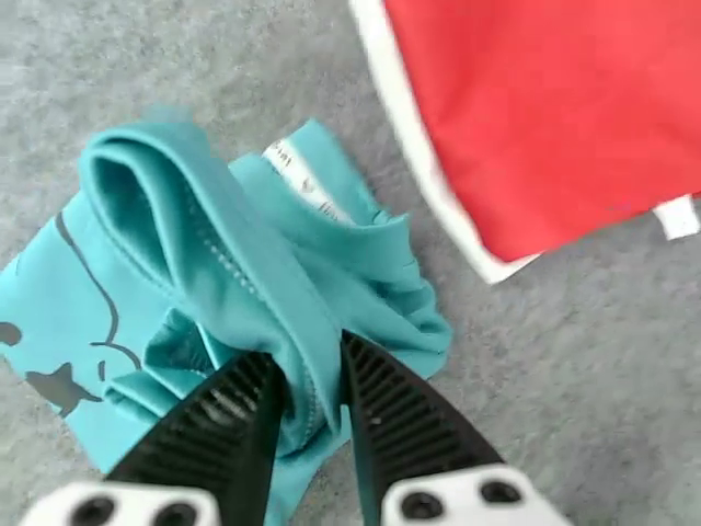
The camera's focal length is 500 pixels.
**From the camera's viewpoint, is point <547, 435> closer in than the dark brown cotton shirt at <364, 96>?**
No dark brown cotton shirt in view, so I can't say.

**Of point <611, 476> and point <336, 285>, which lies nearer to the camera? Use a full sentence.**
Of point <611, 476> and point <336, 285>, nearest the camera position is point <336, 285>.

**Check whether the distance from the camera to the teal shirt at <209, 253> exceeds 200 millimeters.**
no

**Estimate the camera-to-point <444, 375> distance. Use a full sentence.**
Point <444, 375> appears at a camera distance of 232 millimeters.

